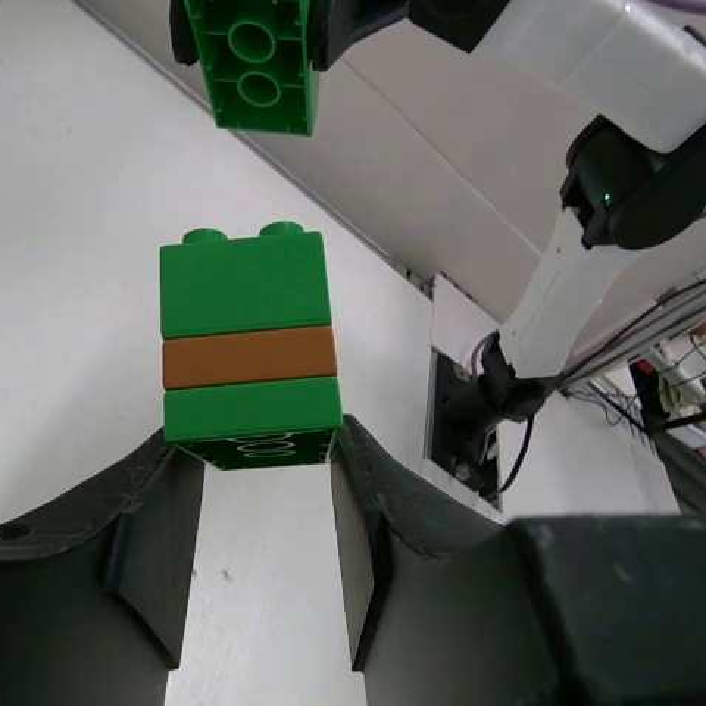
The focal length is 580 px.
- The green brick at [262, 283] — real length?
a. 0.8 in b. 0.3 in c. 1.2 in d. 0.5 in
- c.
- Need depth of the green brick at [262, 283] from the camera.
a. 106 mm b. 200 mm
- a.
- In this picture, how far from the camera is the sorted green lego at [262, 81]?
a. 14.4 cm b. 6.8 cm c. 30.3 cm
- a.
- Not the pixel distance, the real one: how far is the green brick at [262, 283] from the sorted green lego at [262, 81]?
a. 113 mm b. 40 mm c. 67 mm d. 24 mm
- c.
